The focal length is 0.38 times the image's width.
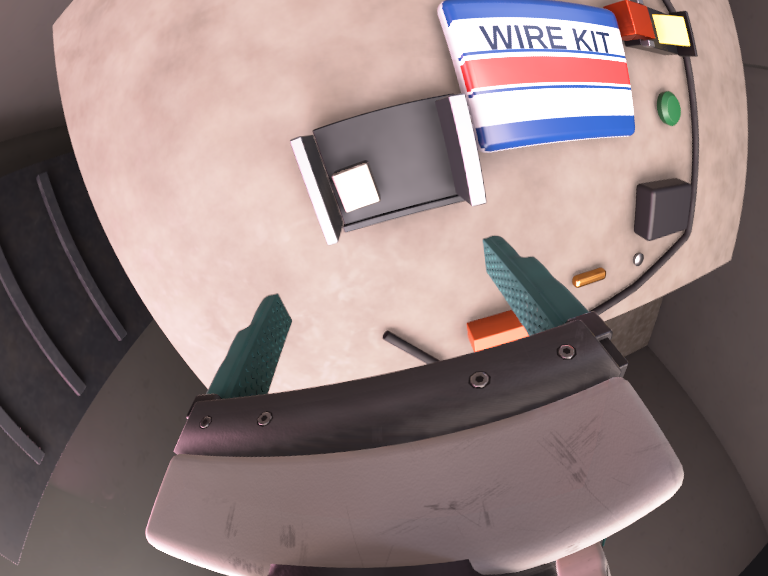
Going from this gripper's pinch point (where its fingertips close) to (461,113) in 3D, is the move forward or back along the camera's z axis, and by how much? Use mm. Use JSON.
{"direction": "forward", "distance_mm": 73}

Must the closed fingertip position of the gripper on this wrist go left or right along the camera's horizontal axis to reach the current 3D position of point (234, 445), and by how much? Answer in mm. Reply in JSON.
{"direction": "left", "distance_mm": 34}

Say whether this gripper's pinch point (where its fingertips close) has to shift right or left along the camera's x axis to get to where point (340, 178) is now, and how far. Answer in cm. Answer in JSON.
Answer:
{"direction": "left", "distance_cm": 4.3}

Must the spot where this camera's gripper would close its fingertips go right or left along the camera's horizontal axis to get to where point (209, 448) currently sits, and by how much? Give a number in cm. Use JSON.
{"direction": "left", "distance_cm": 4.2}

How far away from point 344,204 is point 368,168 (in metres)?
0.04

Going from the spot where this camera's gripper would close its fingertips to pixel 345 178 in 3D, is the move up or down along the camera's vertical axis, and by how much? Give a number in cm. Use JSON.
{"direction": "up", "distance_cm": 10.8}

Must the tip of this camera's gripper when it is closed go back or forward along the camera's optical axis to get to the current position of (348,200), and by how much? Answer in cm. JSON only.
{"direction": "forward", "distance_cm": 14.3}

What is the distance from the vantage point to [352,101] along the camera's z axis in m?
0.28

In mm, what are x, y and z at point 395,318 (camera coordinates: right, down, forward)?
(17, 45, 437)

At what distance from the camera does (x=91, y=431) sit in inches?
23.37

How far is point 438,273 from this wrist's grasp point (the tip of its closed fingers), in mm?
261

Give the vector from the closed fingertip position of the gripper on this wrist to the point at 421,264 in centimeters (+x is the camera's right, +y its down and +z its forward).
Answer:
(5.2, -2.8, 24.1)

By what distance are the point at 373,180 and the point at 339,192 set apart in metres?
0.04

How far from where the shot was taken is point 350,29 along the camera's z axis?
0.24 metres

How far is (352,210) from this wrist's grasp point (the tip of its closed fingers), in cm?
17.2

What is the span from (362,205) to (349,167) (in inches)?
1.67

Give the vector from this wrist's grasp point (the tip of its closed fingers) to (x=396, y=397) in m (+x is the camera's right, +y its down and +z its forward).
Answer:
(0.004, 0.026, -0.093)

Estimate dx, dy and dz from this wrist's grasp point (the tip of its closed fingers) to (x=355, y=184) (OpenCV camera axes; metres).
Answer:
(-0.028, -0.102, 0.135)

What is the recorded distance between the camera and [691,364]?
44.04 inches

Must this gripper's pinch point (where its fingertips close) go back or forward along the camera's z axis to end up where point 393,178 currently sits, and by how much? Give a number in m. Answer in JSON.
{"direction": "forward", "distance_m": 0.160}
